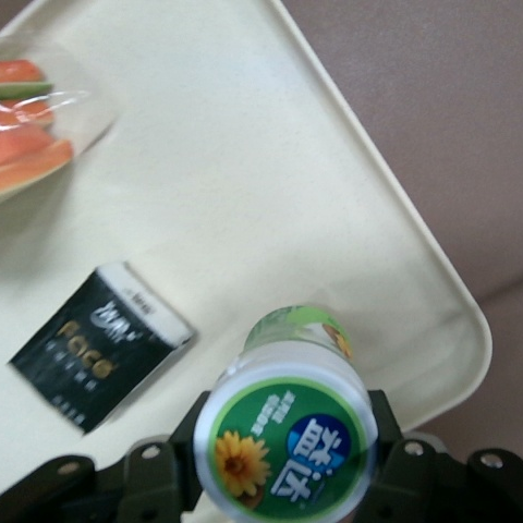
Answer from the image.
Would you mind estimating how wide the black packet is, in cm? Roughly is fine. Digits only.
=> 5
How much is the distance from the gum at (291, 425) to the black packet at (101, 357), in cm? Roughly is fine. Digits only.
=> 13
From end to end, how long is the black packet, in cm? Roughly is fine. Digits only.
=> 7
